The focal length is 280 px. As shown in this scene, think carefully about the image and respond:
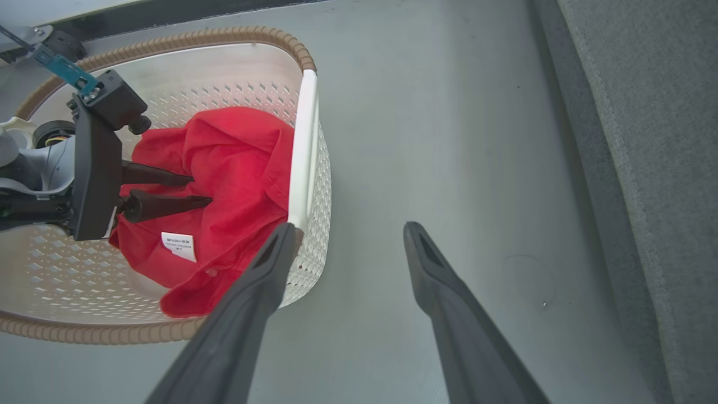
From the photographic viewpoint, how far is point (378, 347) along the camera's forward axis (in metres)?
0.268

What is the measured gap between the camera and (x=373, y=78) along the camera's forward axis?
14.30 inches

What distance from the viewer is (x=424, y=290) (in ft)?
0.281

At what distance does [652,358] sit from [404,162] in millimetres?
256

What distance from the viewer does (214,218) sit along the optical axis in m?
0.246

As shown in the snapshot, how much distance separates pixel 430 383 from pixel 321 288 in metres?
0.139

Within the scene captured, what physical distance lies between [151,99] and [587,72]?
395mm

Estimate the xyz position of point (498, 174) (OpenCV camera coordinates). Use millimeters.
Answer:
(151, -55, 297)

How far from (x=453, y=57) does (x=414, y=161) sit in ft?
0.528

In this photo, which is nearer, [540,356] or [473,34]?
[540,356]

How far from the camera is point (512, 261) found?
10.62 inches

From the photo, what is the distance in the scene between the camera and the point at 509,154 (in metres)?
0.301

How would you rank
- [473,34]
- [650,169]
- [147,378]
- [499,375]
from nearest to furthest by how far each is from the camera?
[499,375], [650,169], [147,378], [473,34]

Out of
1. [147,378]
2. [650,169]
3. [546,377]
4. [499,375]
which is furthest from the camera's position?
[147,378]

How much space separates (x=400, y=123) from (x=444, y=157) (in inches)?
2.81

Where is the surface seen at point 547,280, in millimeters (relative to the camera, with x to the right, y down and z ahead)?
(180, 54, 259)

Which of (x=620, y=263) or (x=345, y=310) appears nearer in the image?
(x=620, y=263)

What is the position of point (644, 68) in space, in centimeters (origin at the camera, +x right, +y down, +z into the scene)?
(15.9, -8.7, 14.2)

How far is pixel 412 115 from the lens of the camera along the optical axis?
0.336m

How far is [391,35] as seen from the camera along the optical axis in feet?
1.249

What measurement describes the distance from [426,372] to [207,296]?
208 millimetres

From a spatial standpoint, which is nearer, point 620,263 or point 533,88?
point 620,263

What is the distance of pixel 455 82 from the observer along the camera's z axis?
0.340 m
